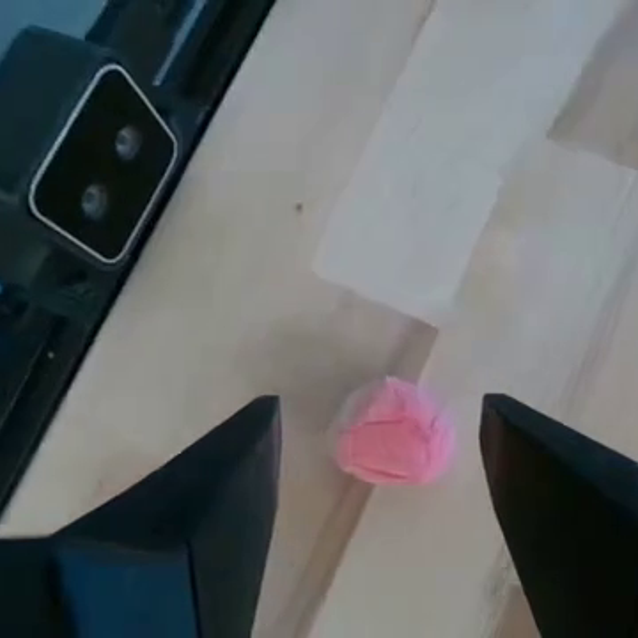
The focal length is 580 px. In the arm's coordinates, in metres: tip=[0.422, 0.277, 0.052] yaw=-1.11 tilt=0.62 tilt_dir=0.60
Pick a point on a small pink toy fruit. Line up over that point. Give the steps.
Small pink toy fruit: at (394, 431)
Going straight down, the gripper lands at: (386, 431)
Gap right in the picture ≈ 0.002 m
Gap up in the picture ≈ 0.000 m
Picture right, in the arm's axes = (cos(yaw), sin(yaw)) = (cos(-1.11), sin(-1.11)) = (0.445, -0.896)
Picture up, in the arm's axes = (-sin(yaw), cos(yaw)) = (0.896, 0.445)
Move = gap right × picture right + gap up × picture up = 0.002 × (0.445, -0.896) + 0.000 × (0.896, 0.445) = (0.001, -0.002) m
New position = tip + move = (0.422, 0.277) + (0.001, -0.002) = (0.423, 0.275) m
Length of the move = √(0.001² + (-0.002)²) = 0.002 m
Lined up before the move (within 0.02 m)? 0.002 < 0.02, so yes
